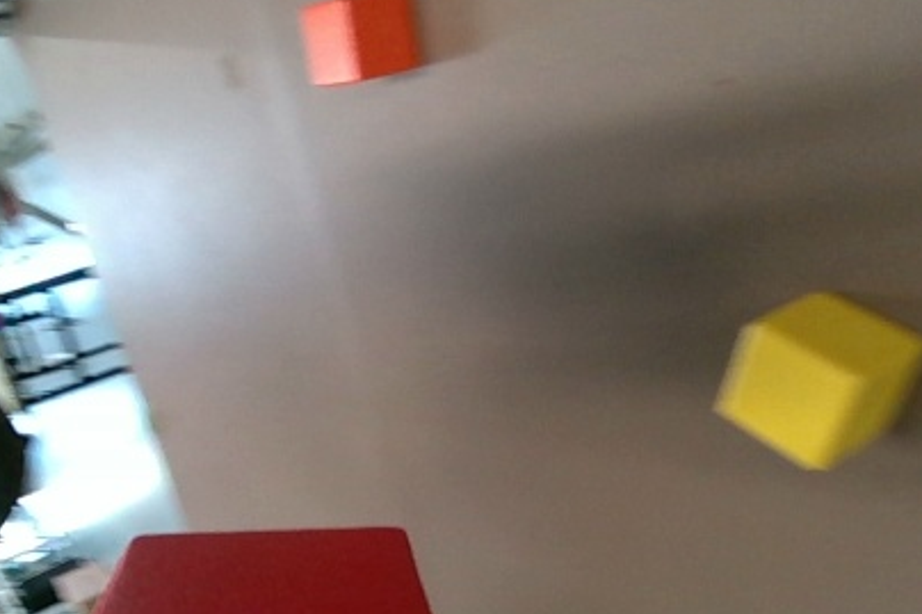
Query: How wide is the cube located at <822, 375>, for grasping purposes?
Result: 2.8 inches
